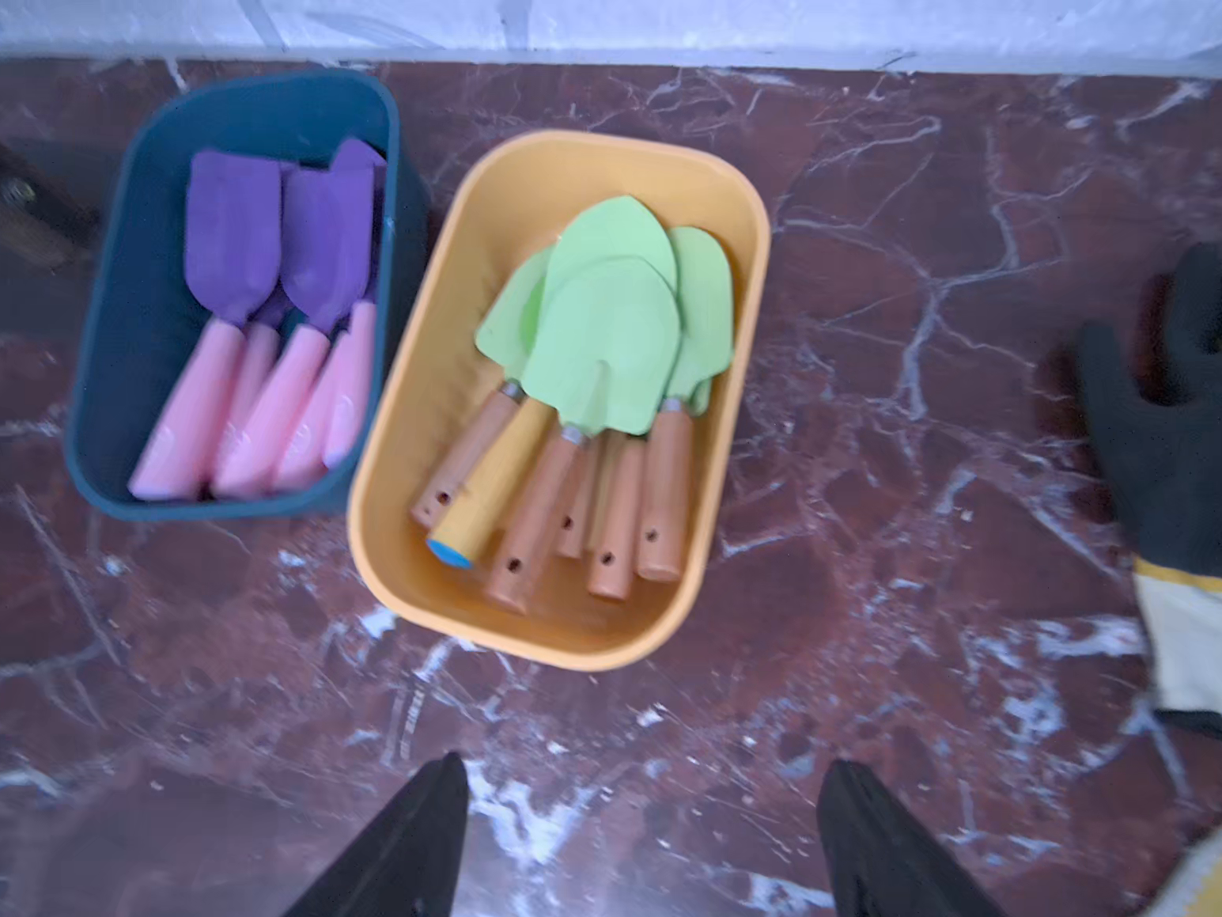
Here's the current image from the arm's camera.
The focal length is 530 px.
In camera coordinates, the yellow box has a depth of 30.3 cm.
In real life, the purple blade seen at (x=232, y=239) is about 10.7 cm long.
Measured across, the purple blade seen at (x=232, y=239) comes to 5.5 cm.
